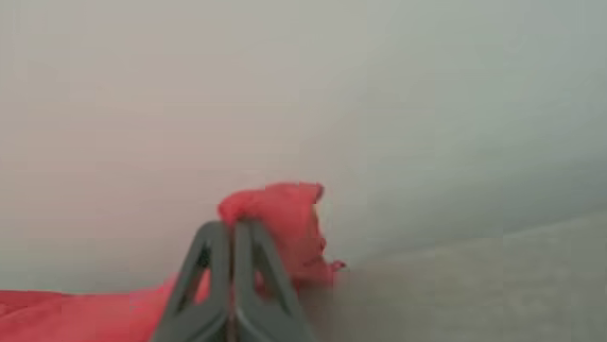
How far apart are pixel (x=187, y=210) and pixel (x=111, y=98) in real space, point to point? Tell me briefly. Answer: 101 mm
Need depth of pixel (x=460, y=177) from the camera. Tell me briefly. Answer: Pixel (x=460, y=177) sits about 377 mm away.
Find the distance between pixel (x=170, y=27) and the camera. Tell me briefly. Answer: It's 297 mm away.
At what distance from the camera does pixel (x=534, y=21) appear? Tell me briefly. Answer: The depth is 315 mm.
